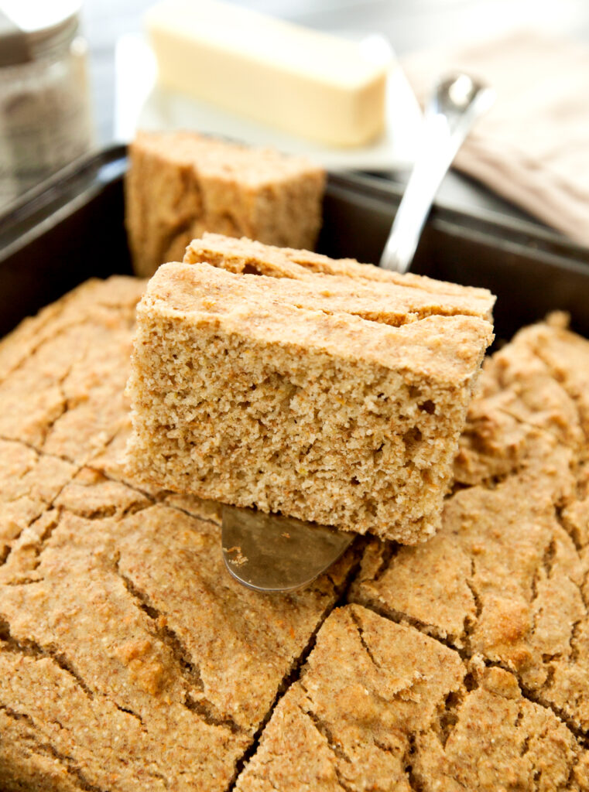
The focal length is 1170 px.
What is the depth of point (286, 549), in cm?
28.7
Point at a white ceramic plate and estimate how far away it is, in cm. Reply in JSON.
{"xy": [217, 121], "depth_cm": 46.1}
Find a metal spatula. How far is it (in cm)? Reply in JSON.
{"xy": [309, 541], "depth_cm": 28.8}
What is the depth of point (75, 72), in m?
0.413
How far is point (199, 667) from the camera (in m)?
0.276
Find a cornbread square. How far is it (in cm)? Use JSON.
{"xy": [302, 396], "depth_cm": 26.9}
